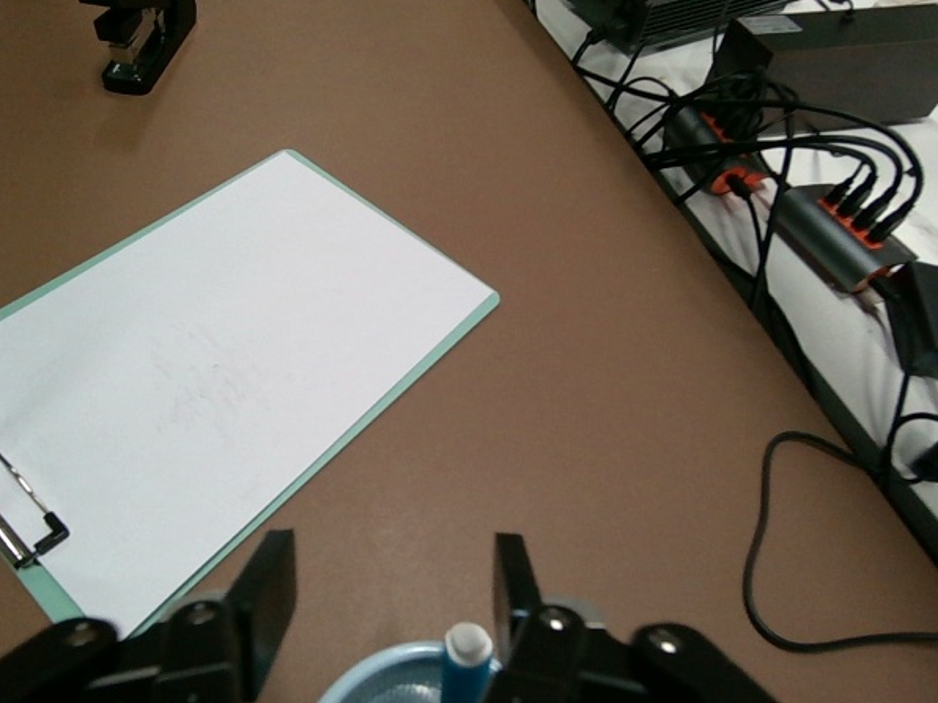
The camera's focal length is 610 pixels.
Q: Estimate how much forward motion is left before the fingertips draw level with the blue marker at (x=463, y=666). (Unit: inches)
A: Approx. 0.7 in.
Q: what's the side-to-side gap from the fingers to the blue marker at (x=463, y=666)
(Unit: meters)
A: From here, 0.019 m to the right.
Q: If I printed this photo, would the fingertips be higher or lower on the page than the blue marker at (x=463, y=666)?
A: In the photo, the fingertips appear higher than the blue marker at (x=463, y=666).
